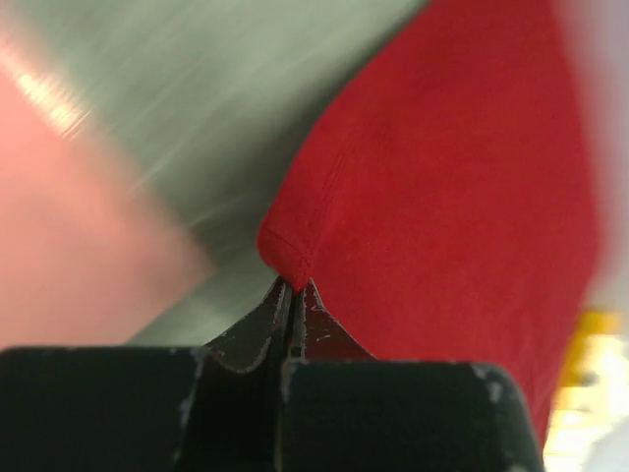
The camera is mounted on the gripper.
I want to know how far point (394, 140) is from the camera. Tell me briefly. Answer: About 0.278m from the camera.
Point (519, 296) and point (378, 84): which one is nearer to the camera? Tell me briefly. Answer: The nearer one is point (378, 84).
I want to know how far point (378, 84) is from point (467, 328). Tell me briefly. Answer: ~0.203m
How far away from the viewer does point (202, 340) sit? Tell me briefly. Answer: It's roughly 0.251m from the lens.
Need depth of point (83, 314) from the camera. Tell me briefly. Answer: It's 0.203m away.
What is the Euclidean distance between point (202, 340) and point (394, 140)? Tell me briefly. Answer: roughly 0.192m
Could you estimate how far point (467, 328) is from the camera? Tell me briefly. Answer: Depth: 0.311m.
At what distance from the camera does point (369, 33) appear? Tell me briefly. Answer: Estimated at 0.275m.
